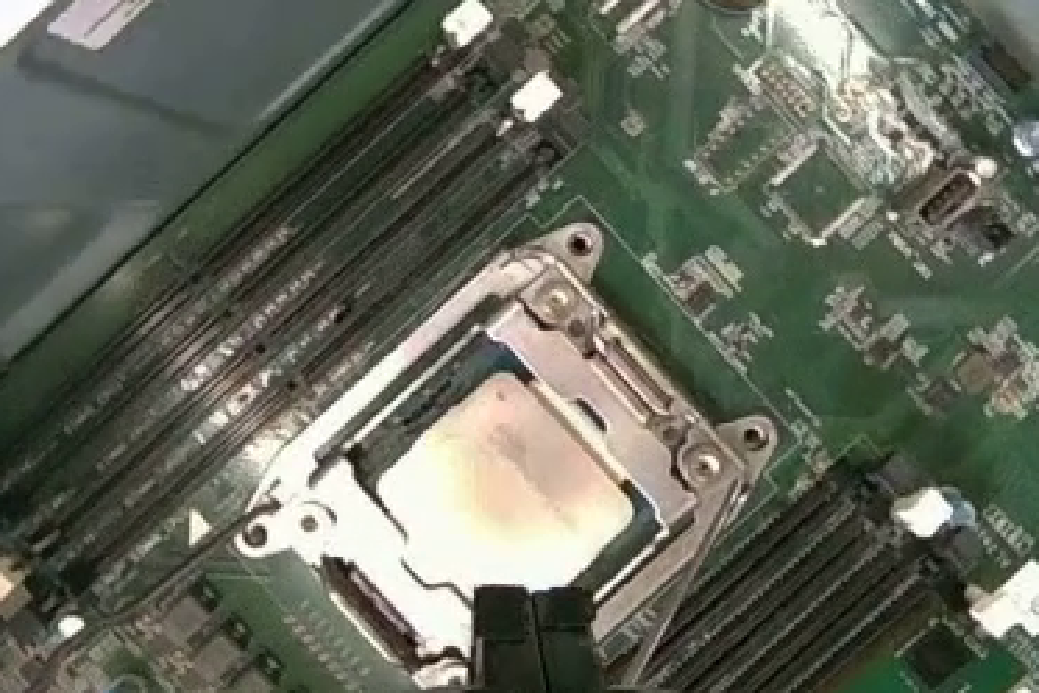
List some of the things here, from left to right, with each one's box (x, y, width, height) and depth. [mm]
black memory slot: [14, 97, 471, 437]; 237 mm
black memory slot: [56, 120, 445, 423]; 235 mm

